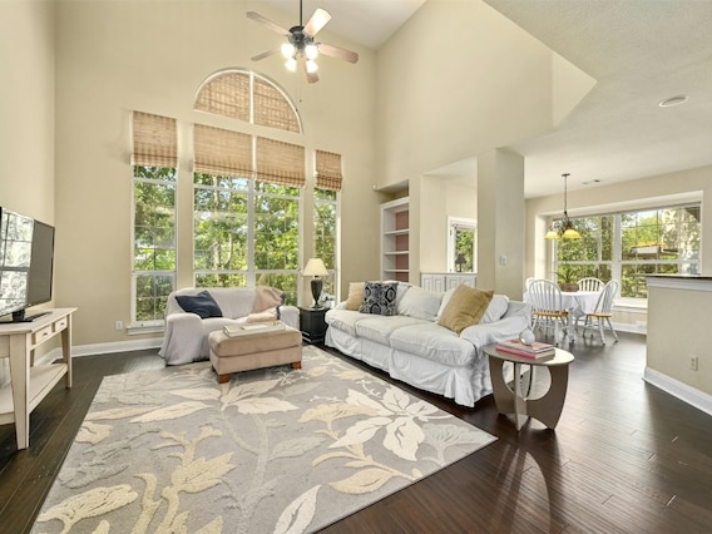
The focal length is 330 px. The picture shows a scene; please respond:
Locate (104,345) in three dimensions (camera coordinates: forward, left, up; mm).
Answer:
(4405, 3279, -1023)

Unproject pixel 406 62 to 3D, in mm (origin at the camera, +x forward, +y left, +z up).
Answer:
(5955, -907, 3654)

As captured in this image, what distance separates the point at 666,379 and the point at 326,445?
3.31 m

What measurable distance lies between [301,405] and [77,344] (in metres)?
3.46

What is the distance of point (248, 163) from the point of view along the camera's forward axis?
533cm

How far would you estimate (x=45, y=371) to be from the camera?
2790mm

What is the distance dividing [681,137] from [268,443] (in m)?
5.46

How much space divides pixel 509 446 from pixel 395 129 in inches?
217

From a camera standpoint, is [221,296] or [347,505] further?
[221,296]

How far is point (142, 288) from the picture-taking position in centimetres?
473

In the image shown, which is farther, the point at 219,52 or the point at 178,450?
the point at 219,52

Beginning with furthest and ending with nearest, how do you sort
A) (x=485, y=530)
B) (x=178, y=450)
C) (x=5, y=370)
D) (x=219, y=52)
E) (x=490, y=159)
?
1. (x=219, y=52)
2. (x=490, y=159)
3. (x=5, y=370)
4. (x=178, y=450)
5. (x=485, y=530)

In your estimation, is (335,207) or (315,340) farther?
(335,207)

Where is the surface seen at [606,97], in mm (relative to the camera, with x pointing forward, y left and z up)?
(2990, -2255, 1531)

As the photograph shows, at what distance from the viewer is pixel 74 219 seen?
430 cm

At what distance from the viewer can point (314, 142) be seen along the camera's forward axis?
19.7ft

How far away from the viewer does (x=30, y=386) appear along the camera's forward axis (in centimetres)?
246

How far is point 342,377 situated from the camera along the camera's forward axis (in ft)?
11.2

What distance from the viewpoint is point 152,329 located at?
15.4 feet

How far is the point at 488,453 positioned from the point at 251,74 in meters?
6.06

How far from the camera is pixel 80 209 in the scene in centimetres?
433

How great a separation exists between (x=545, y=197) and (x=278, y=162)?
5666 millimetres

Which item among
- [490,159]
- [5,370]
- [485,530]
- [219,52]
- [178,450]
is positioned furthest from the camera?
[219,52]
